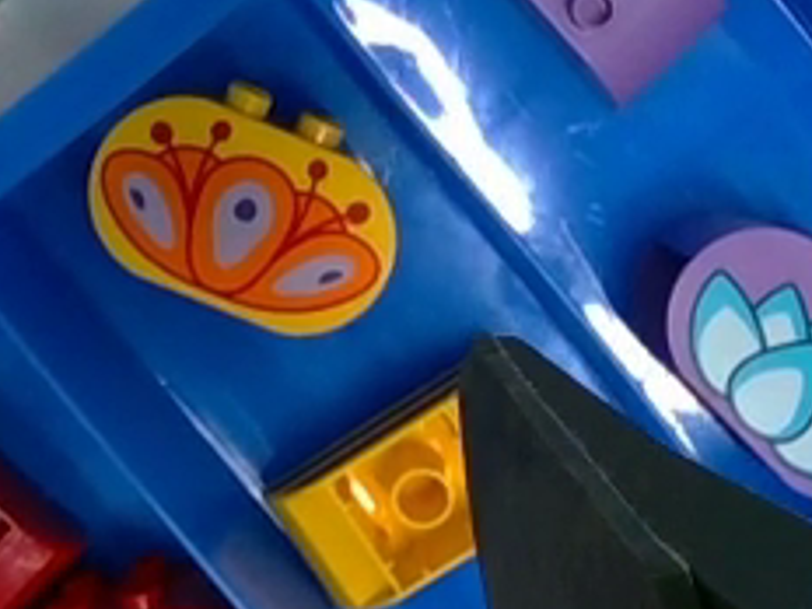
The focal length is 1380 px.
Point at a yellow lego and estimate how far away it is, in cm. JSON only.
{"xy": [379, 519], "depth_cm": 29.5}
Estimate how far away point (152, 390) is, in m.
0.30
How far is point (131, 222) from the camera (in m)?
0.28
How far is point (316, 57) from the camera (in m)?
0.30
